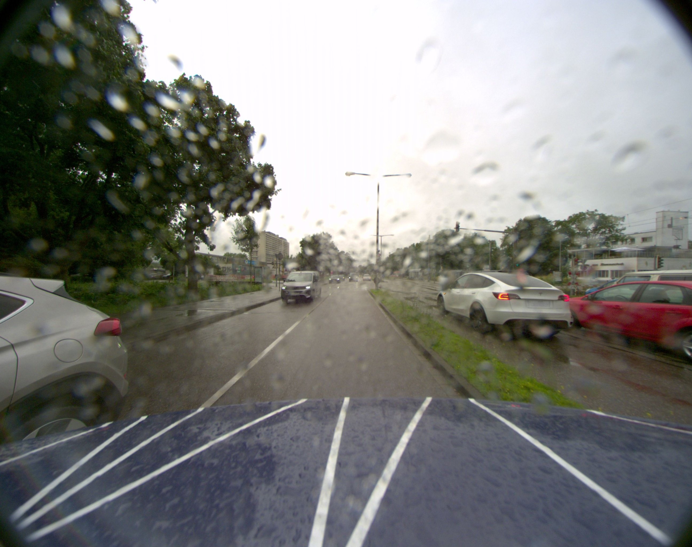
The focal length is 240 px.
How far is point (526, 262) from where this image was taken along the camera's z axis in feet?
218

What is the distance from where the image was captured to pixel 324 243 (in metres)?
59.3

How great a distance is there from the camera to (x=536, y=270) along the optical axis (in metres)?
65.4

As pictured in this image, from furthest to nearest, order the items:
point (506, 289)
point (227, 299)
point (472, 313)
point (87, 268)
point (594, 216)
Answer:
point (594, 216)
point (87, 268)
point (227, 299)
point (472, 313)
point (506, 289)

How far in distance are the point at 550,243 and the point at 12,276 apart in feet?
302

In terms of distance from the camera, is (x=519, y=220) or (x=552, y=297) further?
(x=519, y=220)

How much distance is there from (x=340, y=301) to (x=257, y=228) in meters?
12.7

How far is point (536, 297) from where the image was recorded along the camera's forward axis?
5.12 m

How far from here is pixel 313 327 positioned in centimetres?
772

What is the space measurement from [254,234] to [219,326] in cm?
1427

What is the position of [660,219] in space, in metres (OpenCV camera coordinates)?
(78.71, -14.16, 61.02)

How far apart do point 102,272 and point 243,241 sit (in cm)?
1914

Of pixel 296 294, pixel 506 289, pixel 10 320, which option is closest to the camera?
pixel 10 320

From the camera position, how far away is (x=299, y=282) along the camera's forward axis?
1385 cm

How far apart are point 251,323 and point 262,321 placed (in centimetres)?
47

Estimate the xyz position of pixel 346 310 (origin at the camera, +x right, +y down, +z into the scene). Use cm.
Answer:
(-2, 161, 1152)

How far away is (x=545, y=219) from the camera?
68433mm

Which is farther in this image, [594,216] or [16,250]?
[594,216]

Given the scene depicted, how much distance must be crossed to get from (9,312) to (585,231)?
92.2 m

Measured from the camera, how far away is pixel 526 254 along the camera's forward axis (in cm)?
6872

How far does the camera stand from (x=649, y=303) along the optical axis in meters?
5.06

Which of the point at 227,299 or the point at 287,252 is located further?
the point at 287,252

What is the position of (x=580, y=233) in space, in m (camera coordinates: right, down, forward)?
(64.40, -11.72, 67.13)
